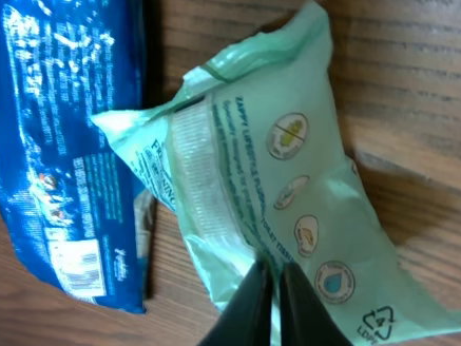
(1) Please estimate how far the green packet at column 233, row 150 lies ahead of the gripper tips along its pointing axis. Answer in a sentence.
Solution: Depth-wise, along the approach, the green packet at column 233, row 150 lies in front of the fingers by 0.9 centimeters.
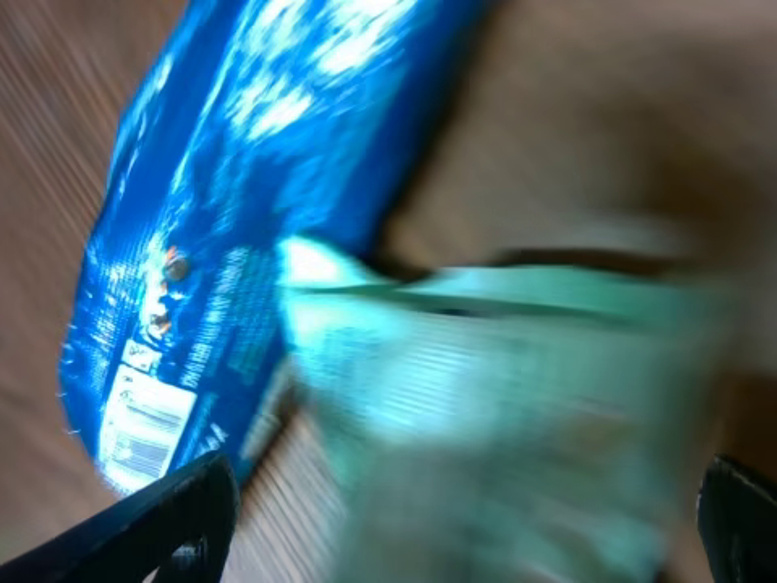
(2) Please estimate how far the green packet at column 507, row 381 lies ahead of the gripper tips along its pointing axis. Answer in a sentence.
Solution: Depth-wise, along the approach, the green packet at column 507, row 381 lies in front of the fingers by 2.5 centimeters.
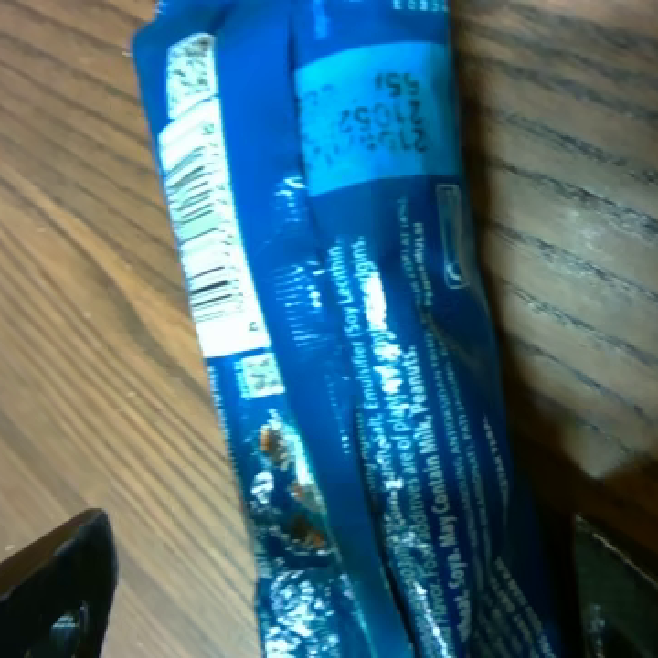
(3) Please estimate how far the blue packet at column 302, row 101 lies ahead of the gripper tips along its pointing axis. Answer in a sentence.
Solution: Depth-wise, along the approach, the blue packet at column 302, row 101 lies in front of the fingers by 1.5 centimeters.
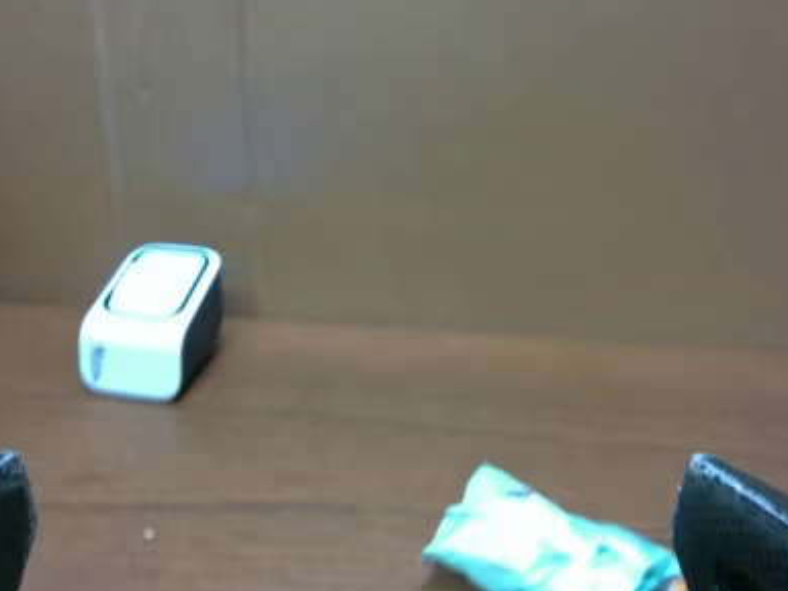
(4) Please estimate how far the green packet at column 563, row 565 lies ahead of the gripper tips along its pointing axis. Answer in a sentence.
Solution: Depth-wise, along the approach, the green packet at column 563, row 565 lies in front of the fingers by 16.1 centimeters.
